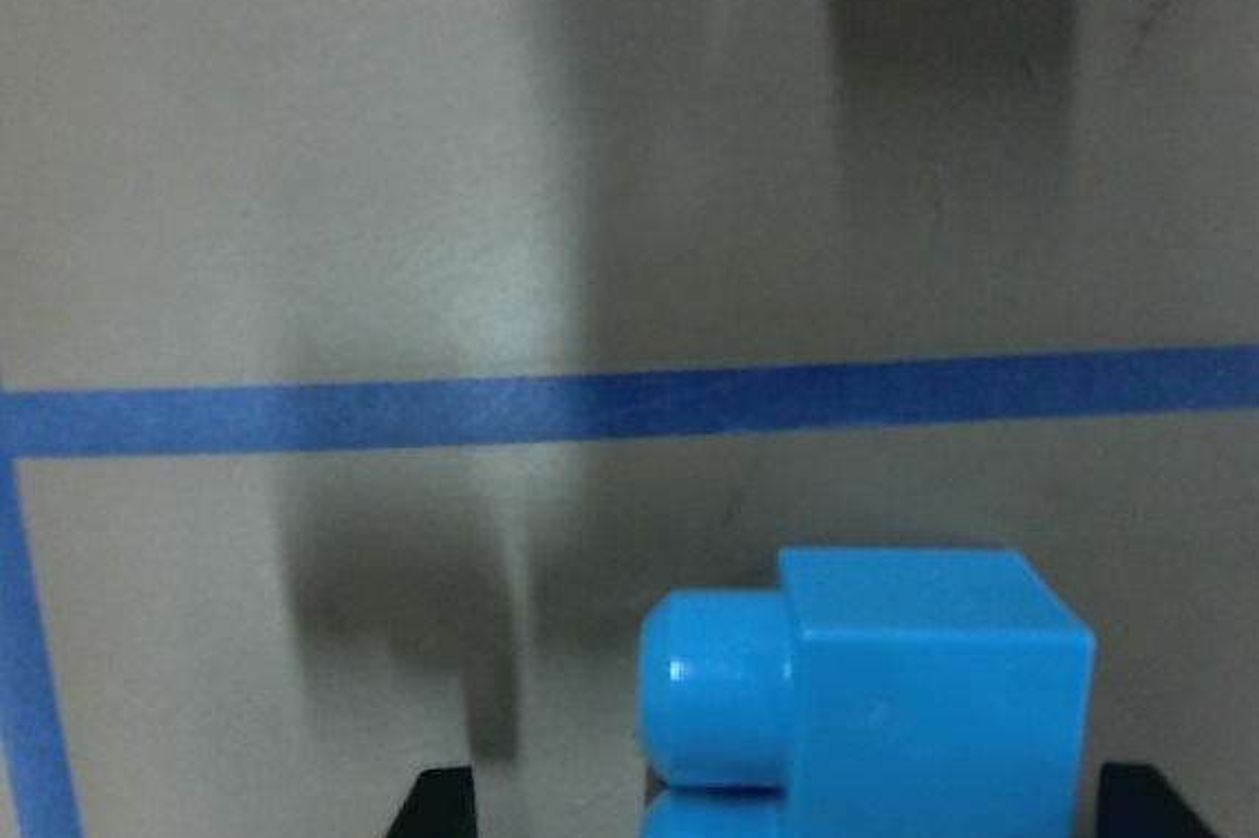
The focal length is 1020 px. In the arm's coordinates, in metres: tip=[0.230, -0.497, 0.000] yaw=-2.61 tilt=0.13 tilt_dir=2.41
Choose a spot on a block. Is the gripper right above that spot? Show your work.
Block: pixel (883, 761)
Going straight down, the gripper lands at: (790, 777)
Offset right in the image: about 0.007 m
Offset up in the image: about 0.022 m
Image right, in the arm's axes = (cos(yaw), sin(yaw)) = (cos(-2.61), sin(-2.61)) = (-0.862, -0.507)
Image up, in the arm's axes = (-sin(yaw), cos(yaw)) = (0.507, -0.862)
Move = offset right * image right + offset up * image up = 0.007 * (-0.862, -0.507) + 0.022 * (0.507, -0.862) = (0.005, -0.023) m
New position = tip + move = (0.230, -0.497) + (0.005, -0.023) = (0.235, -0.520) m
Distance to move = sqrt(0.005^2 + (-0.023)^2) = 0.024 m
Lined up (within 0.02 m)? 0.024 >= 0.02, so no
